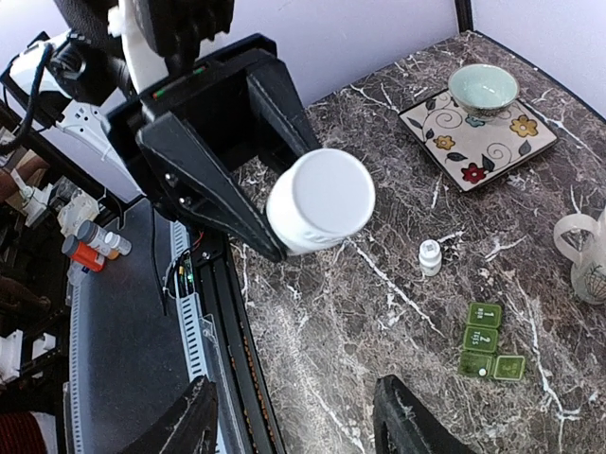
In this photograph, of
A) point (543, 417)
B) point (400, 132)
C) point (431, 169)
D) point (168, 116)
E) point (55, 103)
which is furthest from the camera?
point (400, 132)

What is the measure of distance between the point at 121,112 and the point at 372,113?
21.11 inches

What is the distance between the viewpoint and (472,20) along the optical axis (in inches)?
24.18

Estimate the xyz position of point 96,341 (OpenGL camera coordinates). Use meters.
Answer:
(-0.430, -0.248, -0.586)

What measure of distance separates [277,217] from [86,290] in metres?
0.787

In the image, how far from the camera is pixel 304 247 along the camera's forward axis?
0.110 meters

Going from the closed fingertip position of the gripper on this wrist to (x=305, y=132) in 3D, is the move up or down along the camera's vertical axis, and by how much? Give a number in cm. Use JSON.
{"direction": "up", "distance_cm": 9.3}

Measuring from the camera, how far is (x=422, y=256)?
369 millimetres

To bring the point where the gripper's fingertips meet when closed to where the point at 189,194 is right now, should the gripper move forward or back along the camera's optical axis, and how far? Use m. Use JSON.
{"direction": "forward", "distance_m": 0.064}

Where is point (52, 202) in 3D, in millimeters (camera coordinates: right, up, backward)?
(-931, 96, -1012)

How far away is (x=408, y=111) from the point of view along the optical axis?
530mm

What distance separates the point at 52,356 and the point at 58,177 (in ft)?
2.709

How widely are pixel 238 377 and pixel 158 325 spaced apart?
0.651ft

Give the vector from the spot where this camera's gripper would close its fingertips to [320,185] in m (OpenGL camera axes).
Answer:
(0.008, 0.065, -0.003)

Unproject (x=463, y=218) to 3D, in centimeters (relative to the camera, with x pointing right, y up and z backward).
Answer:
(23.9, 1.2, -41.6)

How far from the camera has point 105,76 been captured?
0.197 m

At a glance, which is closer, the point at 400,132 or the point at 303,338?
the point at 303,338

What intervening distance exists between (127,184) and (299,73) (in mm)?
494

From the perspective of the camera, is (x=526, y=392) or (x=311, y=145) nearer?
(x=311, y=145)

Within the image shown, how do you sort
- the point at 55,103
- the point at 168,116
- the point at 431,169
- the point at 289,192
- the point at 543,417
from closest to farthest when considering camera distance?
the point at 289,192 < the point at 168,116 < the point at 543,417 < the point at 55,103 < the point at 431,169

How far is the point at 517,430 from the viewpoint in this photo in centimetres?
25.8

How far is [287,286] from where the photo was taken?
1.569 ft

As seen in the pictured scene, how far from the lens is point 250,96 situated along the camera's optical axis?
6.03 inches

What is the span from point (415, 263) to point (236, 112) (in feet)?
1.113

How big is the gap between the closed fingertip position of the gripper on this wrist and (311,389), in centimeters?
33.3

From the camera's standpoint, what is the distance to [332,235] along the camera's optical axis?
96 mm

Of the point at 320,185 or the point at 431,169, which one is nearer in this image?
the point at 320,185
